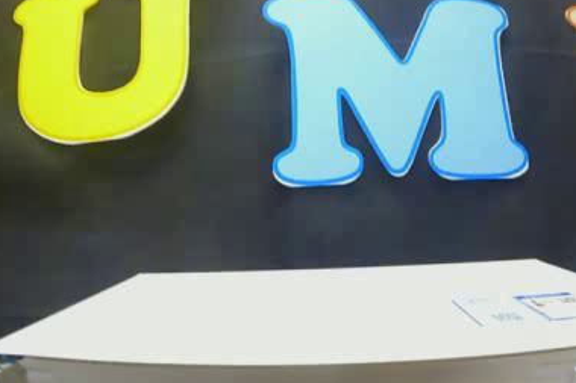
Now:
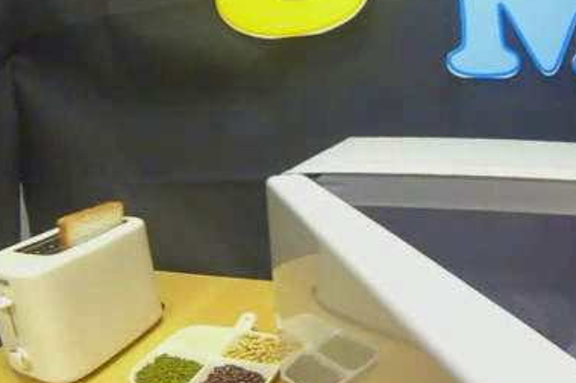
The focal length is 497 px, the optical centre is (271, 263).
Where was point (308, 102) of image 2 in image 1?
[113, 220]
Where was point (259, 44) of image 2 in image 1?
[61, 151]
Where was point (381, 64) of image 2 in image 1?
[197, 172]
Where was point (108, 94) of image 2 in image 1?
out of view
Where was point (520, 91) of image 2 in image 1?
[363, 198]
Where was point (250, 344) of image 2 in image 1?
out of view
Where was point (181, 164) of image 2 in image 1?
out of view
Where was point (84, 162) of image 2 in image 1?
out of view
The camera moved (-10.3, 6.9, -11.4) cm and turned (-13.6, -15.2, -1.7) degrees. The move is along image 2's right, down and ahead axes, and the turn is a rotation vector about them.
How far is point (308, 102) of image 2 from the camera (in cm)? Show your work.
Same point in image 1: (113, 220)
Lens distortion: too large to triangulate
Depth ≈ 75.3 cm
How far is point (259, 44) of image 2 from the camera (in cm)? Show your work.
Same point in image 1: (61, 151)
Lens distortion: too large to triangulate
Depth ≈ 74.0 cm
